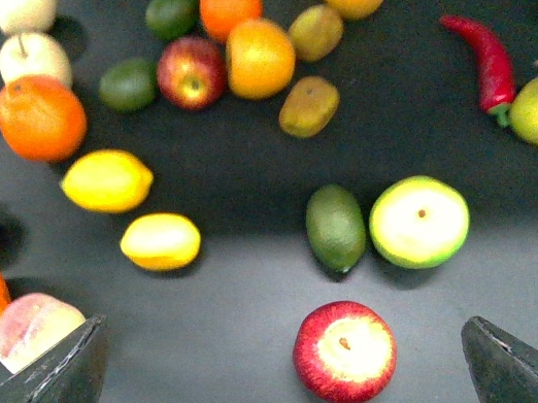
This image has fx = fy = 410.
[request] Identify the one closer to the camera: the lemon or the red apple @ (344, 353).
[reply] red apple
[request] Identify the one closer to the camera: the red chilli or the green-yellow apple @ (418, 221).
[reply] green-yellow apple
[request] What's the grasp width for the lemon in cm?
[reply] 7.8
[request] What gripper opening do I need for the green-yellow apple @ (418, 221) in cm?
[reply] 8.5
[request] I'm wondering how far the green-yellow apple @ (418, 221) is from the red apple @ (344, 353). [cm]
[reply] 12.7
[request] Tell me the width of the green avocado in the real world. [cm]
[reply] 5.5
